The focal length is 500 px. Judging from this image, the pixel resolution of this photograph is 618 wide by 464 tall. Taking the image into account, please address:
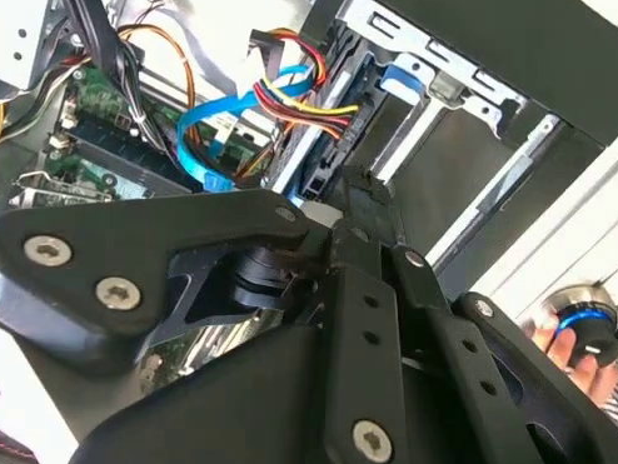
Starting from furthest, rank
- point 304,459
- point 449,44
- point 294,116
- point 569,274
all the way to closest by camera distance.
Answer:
1. point 569,274
2. point 294,116
3. point 449,44
4. point 304,459

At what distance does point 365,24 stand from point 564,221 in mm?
320

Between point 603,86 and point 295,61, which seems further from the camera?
point 295,61

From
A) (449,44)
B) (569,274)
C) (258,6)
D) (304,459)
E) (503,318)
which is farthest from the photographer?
(569,274)

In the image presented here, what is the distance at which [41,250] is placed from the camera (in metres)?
0.073

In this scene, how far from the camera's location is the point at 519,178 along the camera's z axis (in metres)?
0.210

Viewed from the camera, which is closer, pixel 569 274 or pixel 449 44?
pixel 449 44

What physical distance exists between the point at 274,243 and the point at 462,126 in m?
0.246

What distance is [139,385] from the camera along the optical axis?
0.073 m

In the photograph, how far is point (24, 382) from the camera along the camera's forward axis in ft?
0.218

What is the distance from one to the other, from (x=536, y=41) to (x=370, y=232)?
0.107 metres

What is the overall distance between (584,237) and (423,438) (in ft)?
1.373

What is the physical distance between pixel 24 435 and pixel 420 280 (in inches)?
3.30

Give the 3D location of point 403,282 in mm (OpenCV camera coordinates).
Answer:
(22, 12, 116)

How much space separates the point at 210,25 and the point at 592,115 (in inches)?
10.03

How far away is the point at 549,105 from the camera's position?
0.188 meters

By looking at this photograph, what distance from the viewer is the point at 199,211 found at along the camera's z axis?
9.8 cm

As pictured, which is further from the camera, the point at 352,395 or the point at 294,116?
the point at 294,116

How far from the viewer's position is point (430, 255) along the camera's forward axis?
0.781ft

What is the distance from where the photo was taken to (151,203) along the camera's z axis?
9.3cm

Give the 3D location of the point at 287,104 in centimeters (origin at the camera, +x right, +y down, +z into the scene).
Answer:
(-0.9, -5.5, 21.4)

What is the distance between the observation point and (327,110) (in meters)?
0.211

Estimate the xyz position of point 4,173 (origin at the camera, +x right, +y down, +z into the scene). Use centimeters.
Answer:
(-22.3, -4.3, 36.7)
